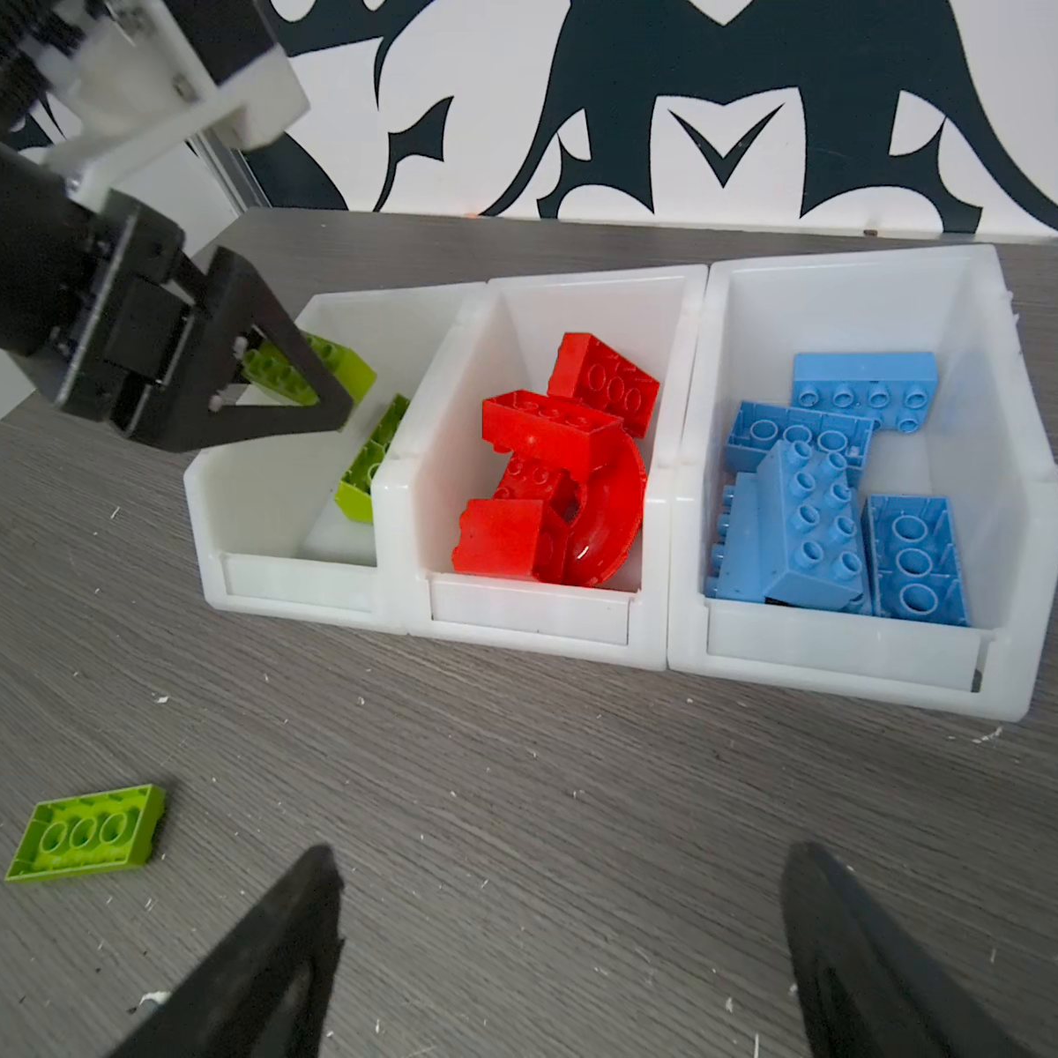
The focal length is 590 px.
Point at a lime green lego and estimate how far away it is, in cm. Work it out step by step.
Position in the image: (88, 835)
Endpoints: (78, 797), (90, 873)
Apparent span = sqrt((90 - 78)**2 + (873 - 797)**2) = 77 px
True span ~ 3.6 cm
Distance = focal length * true span / apparent span = 590 * 3.6 / 77 = 27.6 cm
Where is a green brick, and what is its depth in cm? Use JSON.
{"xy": [271, 368], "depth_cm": 24.8}
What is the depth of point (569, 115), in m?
0.50
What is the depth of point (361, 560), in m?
0.34
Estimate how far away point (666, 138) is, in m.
0.47
